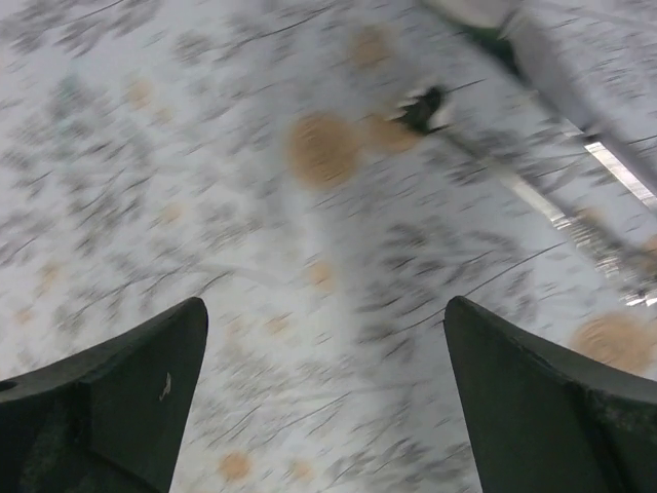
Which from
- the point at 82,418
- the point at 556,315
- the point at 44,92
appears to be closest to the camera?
the point at 82,418

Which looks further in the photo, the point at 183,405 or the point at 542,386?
the point at 183,405

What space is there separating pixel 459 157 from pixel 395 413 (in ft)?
0.488

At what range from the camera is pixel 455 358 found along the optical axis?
0.140m

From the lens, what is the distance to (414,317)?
24.3 centimetres

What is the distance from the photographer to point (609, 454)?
2.45 inches

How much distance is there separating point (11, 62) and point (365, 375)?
27.2 centimetres

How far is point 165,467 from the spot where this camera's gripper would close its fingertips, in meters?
0.066

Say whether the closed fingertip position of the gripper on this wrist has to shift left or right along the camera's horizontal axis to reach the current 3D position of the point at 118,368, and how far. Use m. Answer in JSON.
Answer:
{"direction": "left", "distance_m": 0.041}

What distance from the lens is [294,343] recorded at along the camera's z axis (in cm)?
26.0

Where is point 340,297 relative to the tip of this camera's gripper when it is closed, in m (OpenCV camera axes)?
(0.008, 0.008, 0.099)

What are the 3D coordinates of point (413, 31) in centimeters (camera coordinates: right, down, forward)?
(4.0, -10.2, 21.2)

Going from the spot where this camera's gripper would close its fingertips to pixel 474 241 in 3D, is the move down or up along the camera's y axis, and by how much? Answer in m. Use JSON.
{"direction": "up", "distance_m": 0.022}

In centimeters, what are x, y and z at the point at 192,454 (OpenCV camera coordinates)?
(-9.1, 13.9, 29.2)

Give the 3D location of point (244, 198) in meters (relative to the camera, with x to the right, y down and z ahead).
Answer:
(-0.046, -0.026, 0.246)

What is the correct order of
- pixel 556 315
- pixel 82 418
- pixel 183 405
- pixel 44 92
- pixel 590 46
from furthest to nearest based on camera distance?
pixel 44 92 > pixel 556 315 > pixel 590 46 > pixel 183 405 > pixel 82 418

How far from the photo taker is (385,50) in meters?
0.216

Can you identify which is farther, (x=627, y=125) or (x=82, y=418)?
(x=627, y=125)

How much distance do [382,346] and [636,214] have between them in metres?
0.143

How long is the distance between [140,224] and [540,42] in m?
0.231

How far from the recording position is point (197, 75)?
235mm

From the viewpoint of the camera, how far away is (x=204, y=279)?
0.858 ft

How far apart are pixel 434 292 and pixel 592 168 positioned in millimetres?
96

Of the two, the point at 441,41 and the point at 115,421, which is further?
the point at 441,41

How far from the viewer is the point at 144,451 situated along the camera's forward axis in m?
0.099

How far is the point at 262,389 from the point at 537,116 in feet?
0.700

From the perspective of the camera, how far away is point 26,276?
0.285 meters
